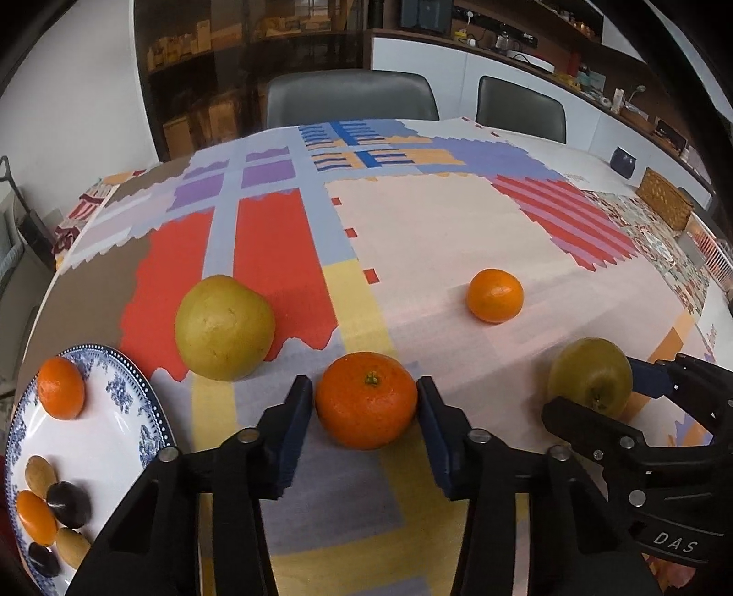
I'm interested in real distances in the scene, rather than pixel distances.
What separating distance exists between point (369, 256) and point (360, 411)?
11.9 centimetres

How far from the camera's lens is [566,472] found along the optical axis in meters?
0.054

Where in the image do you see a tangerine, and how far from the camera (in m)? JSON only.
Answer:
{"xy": [366, 399], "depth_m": 0.096}

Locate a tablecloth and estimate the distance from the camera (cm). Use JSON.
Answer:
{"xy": [435, 239], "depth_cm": 20.5}

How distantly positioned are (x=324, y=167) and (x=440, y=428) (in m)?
0.292

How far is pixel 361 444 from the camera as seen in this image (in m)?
0.097

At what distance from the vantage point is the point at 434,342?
14.8 centimetres

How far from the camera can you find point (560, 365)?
0.109 metres

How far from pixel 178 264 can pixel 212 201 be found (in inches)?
3.83

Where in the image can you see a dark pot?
[624,162]

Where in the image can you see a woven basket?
(664,204)

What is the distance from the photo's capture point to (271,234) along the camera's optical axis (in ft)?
0.673

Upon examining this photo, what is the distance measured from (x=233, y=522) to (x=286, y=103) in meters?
0.580

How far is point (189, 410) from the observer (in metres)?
0.118

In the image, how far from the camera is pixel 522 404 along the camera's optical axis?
0.409 feet

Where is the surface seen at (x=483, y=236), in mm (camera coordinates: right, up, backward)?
(98, 62, -211)

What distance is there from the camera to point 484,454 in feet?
0.221

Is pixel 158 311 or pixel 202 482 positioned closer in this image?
pixel 202 482

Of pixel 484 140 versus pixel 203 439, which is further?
pixel 484 140

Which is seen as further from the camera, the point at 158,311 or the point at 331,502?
the point at 158,311

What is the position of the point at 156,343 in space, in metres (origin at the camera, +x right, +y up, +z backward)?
(-0.129, -0.019, -0.141)
